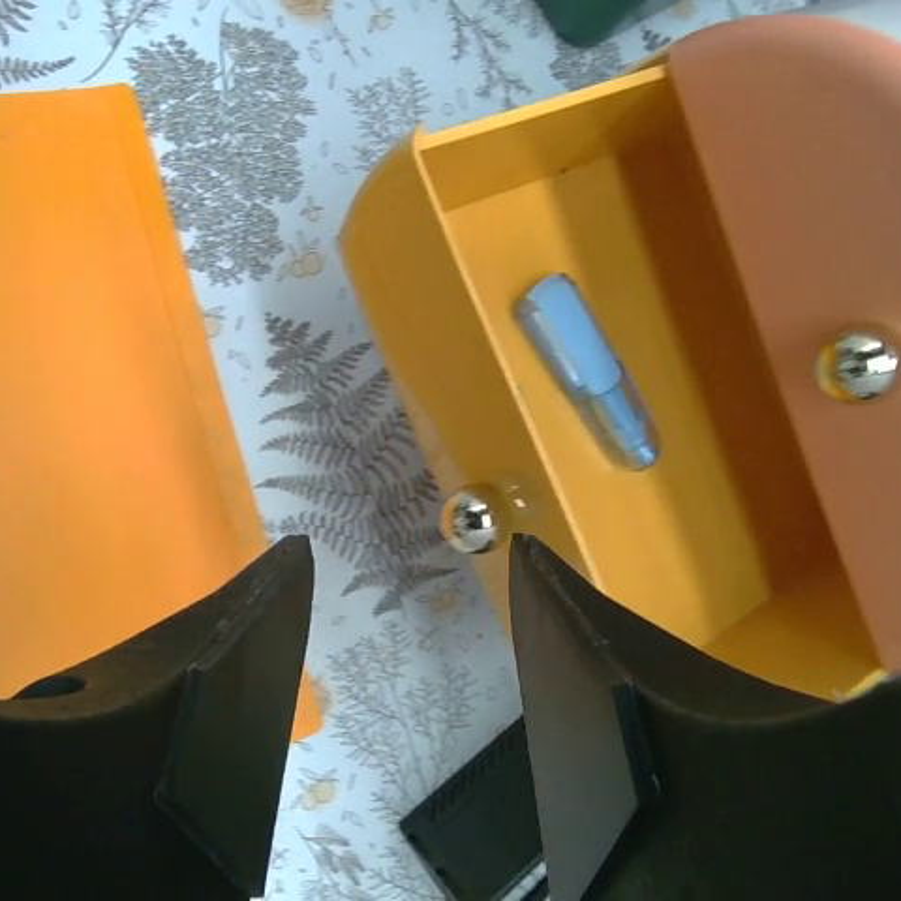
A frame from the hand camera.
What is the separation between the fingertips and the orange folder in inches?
about 8.9 in

